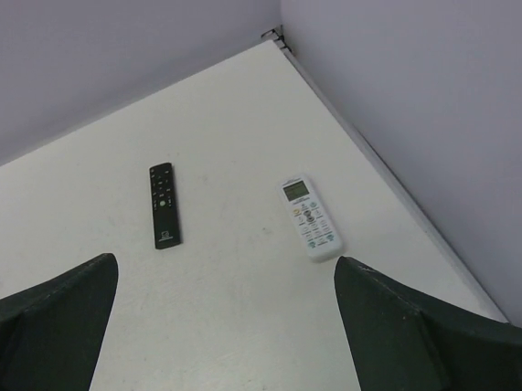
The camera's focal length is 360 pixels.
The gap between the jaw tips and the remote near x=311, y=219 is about 0.351 m.
